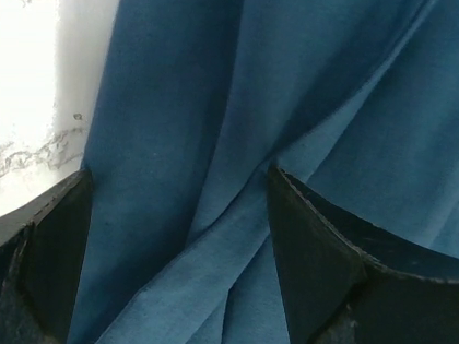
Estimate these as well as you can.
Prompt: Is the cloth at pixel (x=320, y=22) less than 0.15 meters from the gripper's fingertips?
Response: yes

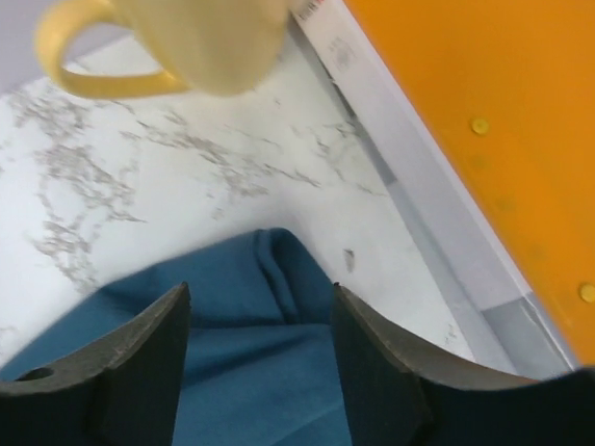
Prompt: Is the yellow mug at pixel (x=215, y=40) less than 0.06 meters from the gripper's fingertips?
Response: no

